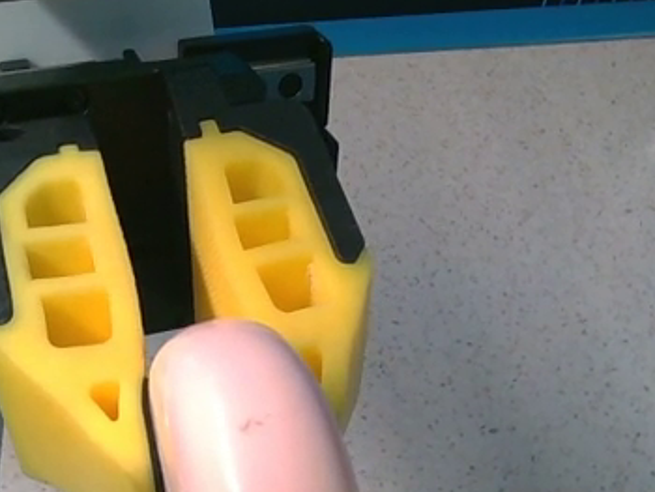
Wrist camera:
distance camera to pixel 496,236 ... 56.4 centimeters
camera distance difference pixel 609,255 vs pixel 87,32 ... 40.5 centimeters
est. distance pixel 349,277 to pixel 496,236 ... 45.6 centimeters
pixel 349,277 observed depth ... 12.3 centimeters
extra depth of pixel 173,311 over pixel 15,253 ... 6.3 centimeters
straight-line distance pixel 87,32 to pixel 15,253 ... 6.3 centimeters
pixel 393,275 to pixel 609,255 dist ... 15.9 centimeters
